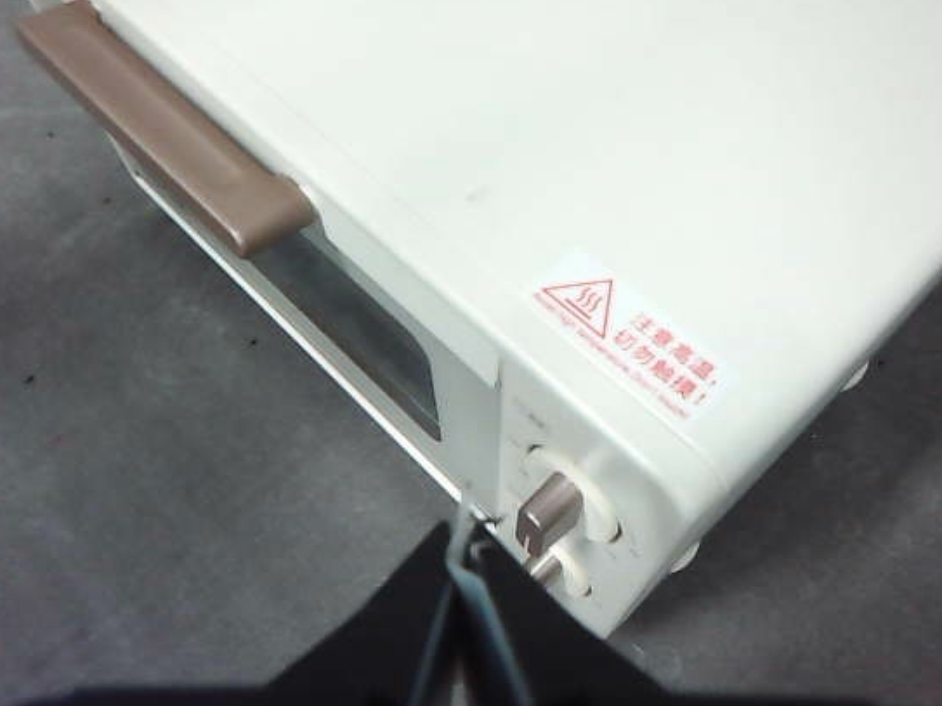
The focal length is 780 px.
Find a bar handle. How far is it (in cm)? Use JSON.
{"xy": [247, 205], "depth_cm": 23.8}
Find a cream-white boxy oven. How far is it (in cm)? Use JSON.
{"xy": [613, 219], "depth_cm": 21.2}
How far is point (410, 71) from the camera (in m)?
0.241
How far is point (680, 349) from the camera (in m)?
0.193
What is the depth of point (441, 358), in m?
0.243
